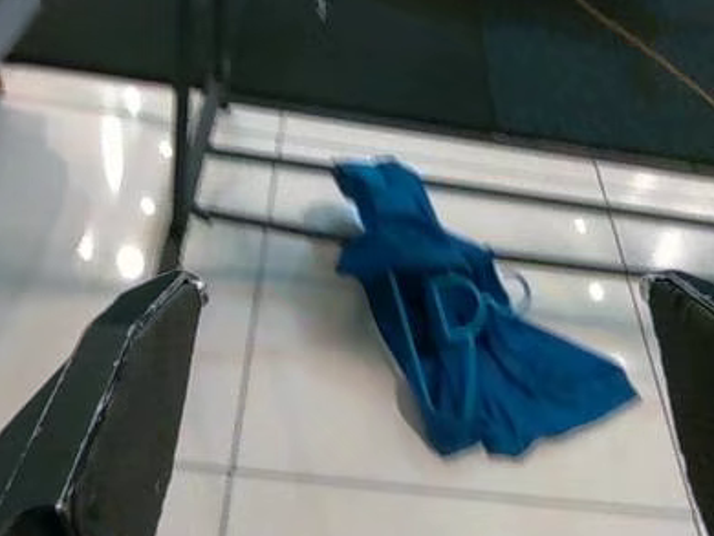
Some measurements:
Question: Guess how far the point at (504, 403) is from the lens. Give it in centimetres.
Answer: 96.3 cm.

Question: What's the camera depth reading for the point at (356, 297), in centimetres?
Answer: 104.4 cm.

Question: Work out how far the point at (572, 408) is from the camera's viewpoint. Give it in centimetres.
Answer: 98.5 cm.

Question: Quick check: how far is the point at (411, 438) from the point at (442, 266), in centimetres?
Answer: 21.3 cm.

Question: Quick check: how far is the point at (504, 403) from the point at (264, 443), in centimetres?
Answer: 30.5 cm.

Question: How far into the scene is the point at (429, 507), counting from the camera, in centimetres?
Answer: 88.3 cm.

